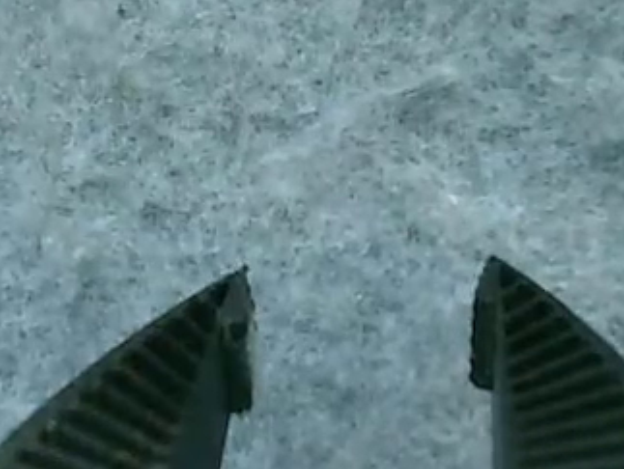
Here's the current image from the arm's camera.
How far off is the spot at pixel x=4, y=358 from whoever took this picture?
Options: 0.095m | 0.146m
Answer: 0.146m
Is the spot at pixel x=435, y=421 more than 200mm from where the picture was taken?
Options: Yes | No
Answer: No
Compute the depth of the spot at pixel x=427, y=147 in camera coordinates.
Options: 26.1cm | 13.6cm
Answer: 13.6cm
